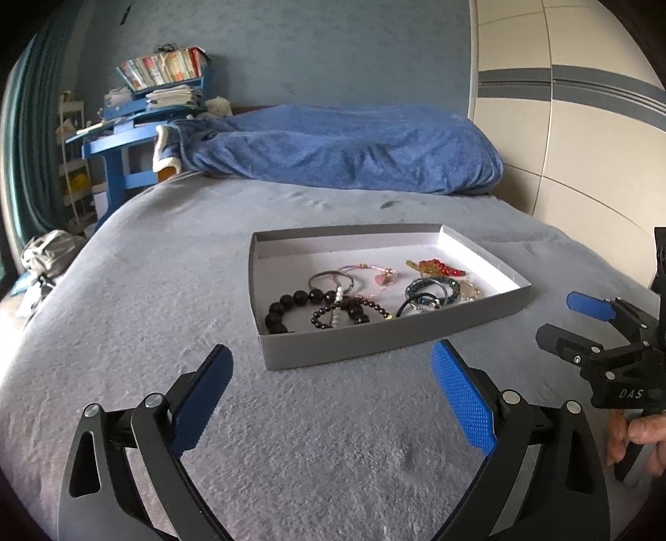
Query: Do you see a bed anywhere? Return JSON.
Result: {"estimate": true}
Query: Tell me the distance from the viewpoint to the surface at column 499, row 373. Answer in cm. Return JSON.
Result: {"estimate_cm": 17.2}
